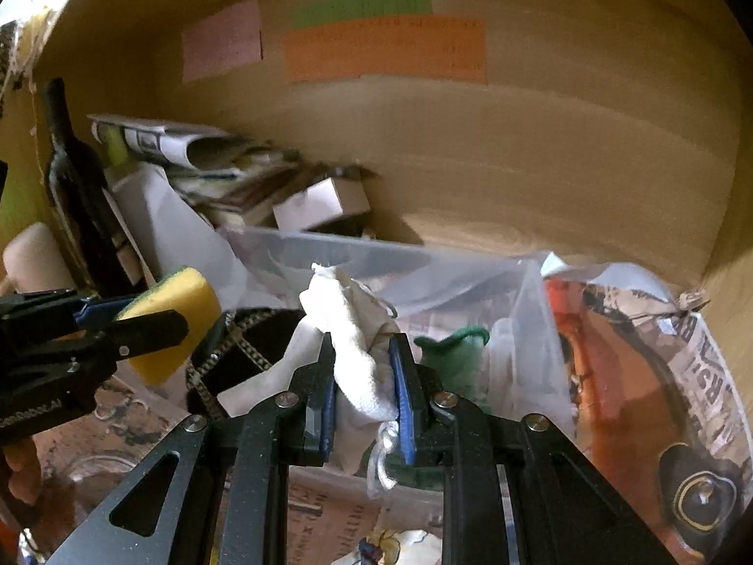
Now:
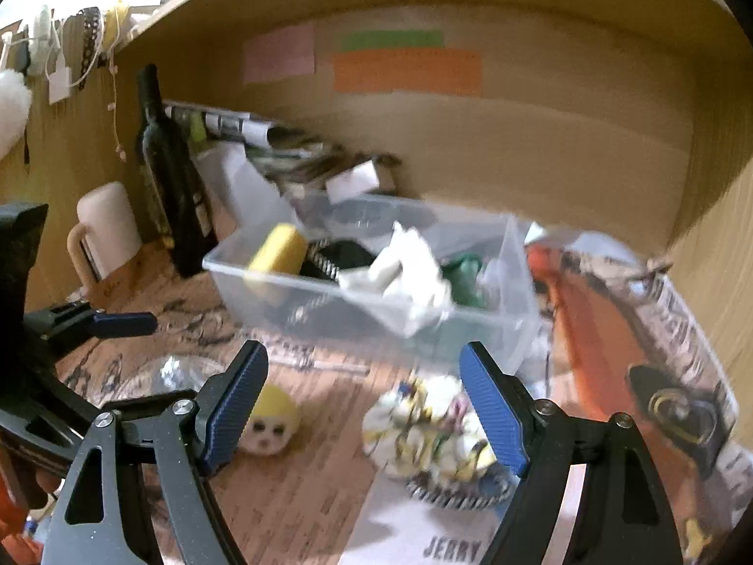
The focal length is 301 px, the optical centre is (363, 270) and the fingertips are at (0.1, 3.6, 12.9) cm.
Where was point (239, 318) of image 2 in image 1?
[161, 409]
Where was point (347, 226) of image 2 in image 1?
[301, 271]
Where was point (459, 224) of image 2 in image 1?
[454, 265]
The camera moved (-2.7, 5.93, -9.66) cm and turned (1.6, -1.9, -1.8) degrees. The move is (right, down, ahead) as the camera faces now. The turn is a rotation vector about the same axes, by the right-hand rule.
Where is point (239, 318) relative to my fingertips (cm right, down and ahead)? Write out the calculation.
Same point in image 1: (161, 409)
Lens distortion: too large to triangulate
Depth by eye ≈ 26.3 cm
Right of the camera ≈ -11.7 cm
Down from the camera ≈ 4.6 cm
Offset = (right, down, depth) - fingertips = (-11.7, 4.6, 26.3) - (0.1, 3.6, 12.9) = (-11.8, 1.0, 13.4) cm
If I closed now, would that point be between the fingertips? no
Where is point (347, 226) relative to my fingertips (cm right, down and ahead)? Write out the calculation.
Same point in image 1: (301, 271)
Lens distortion: small
With the camera's turn undone = (301, 271) rotated by (-1.6, 1.9, 1.8) degrees = (311, 278)
Parallax in y = 278 - 226 = 52 px
Pixels from centre = 278 - 270 = 8 px
Depth = (focal length * move down - pixels from centre * move ahead) / parallax = (301 * 5.93 - 8 * (-9.66)) / 52 = (1784.93 - (-77.28)) / 52 = 1862.21 / 52 = 35.8 cm
Right of the camera = (x - centre x) * depth / focal length = (347 - 363) * 35.8 / 301 = -1.9 cm
Down from the camera = (y - centre y) * depth / focal length = (226 - 270) * 35.8 / 301 = -5.2 cm
Offset = (right, down, depth) - fingertips = (-1.9, -5.2, 35.8) - (0.1, 3.6, 12.9) = (-2.0, -8.8, 22.9) cm
If I closed now, would that point be between the fingertips? no
